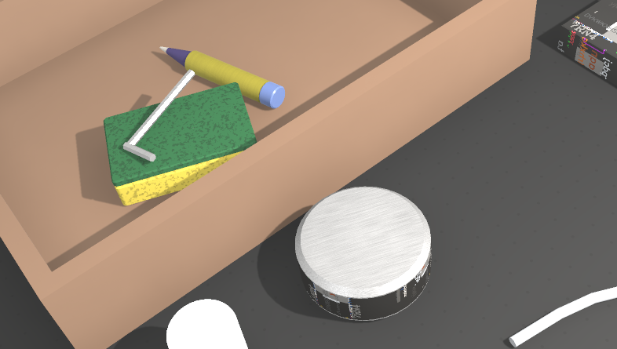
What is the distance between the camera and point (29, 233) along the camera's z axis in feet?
1.843

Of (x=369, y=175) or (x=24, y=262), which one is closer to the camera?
(x=24, y=262)

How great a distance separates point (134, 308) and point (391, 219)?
0.170 meters

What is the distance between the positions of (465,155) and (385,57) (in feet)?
0.398

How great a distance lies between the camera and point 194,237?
0.487 m

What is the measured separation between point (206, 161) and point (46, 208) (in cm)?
12.6

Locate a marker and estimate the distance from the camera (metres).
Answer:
(229, 75), 0.620 metres

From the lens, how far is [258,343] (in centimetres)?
48.5

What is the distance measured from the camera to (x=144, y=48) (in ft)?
2.240

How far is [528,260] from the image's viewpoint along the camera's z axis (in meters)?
0.501

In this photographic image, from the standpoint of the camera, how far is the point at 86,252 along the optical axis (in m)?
0.452

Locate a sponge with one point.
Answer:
(177,142)

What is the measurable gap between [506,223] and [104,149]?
308 mm

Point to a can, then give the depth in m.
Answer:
[363, 252], 0.477 m

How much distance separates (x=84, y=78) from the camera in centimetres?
66.6

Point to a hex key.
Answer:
(154, 118)

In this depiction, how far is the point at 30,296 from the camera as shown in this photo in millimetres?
530

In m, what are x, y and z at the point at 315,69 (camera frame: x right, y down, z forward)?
(0.006, -0.086, 0.638)

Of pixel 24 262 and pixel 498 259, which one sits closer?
pixel 24 262

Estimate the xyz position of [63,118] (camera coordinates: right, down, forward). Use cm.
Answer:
(-20.0, -4.5, 63.6)

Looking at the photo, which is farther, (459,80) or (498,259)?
(459,80)
